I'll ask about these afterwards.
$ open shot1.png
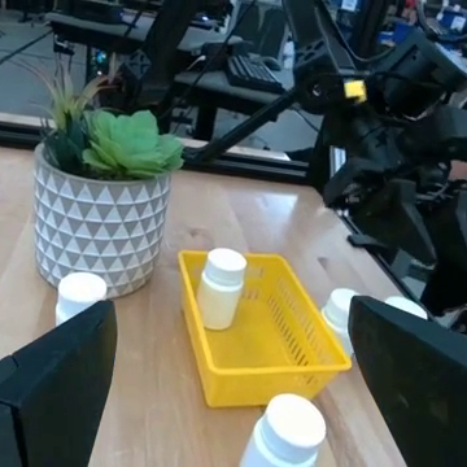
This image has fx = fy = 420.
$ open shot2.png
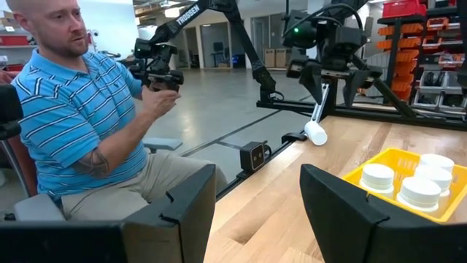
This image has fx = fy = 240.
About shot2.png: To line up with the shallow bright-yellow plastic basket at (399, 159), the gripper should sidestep right.
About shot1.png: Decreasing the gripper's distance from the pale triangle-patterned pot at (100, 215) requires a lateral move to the left.
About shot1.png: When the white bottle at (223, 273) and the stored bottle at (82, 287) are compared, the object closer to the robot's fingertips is the stored bottle.
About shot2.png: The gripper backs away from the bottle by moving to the left.
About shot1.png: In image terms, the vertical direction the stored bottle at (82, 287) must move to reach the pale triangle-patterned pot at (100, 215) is up.
